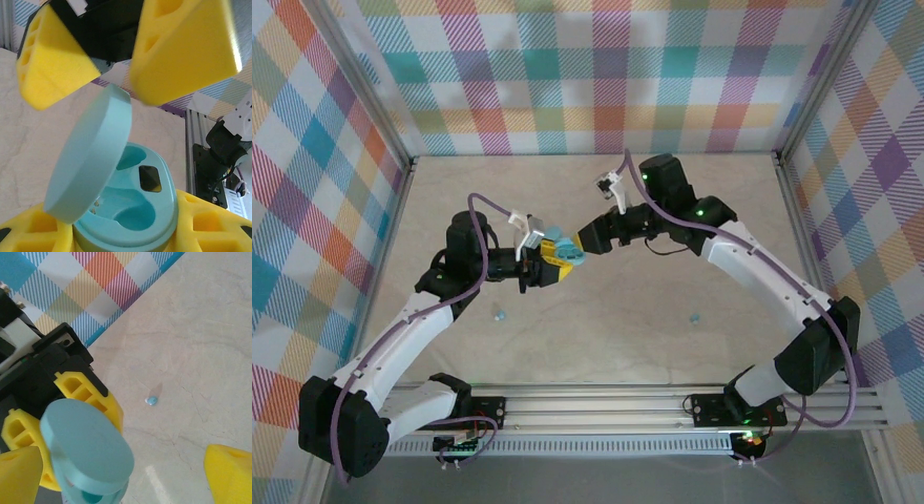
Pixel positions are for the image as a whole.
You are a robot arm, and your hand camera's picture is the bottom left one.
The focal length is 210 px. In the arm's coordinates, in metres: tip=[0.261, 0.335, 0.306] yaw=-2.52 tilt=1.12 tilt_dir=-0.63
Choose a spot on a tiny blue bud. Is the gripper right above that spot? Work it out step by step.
Tiny blue bud: pixel (151, 401)
Where the gripper would land: (234, 491)
Offset right in the picture ≈ -0.113 m
Offset up in the picture ≈ 0.174 m
Picture right, in the arm's axes = (cos(yaw), sin(yaw)) = (cos(-2.52), sin(-2.52)) = (-0.813, -0.582)
Picture up, in the arm's axes = (-sin(yaw), cos(yaw)) = (0.582, -0.813)
Move = offset right * picture right + offset up * picture up = -0.113 * (-0.813, -0.582) + 0.174 * (0.582, -0.813) = (0.193, -0.076) m
Goal = tip + move = (0.261, 0.335) + (0.193, -0.076) = (0.454, 0.259) m
Distance to move = sqrt(0.193^2 + (-0.076)^2) = 0.207 m
Lined up (within 0.02 m)? 0.207 >= 0.02, so no
